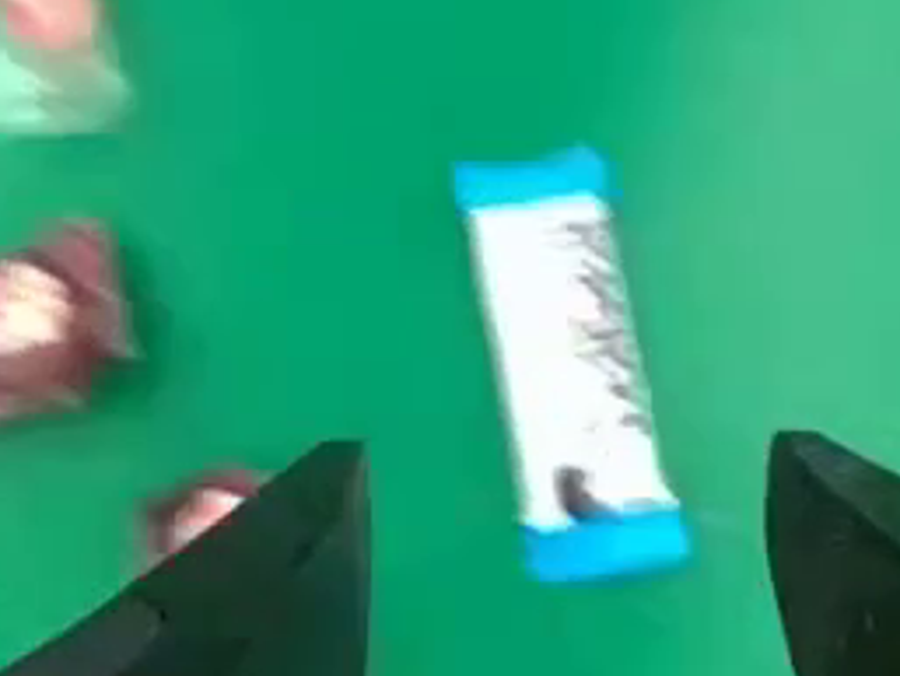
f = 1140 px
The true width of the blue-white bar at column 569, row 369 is 3 cm.
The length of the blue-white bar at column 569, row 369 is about 10 cm.
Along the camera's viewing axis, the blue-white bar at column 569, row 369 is 26 cm out.
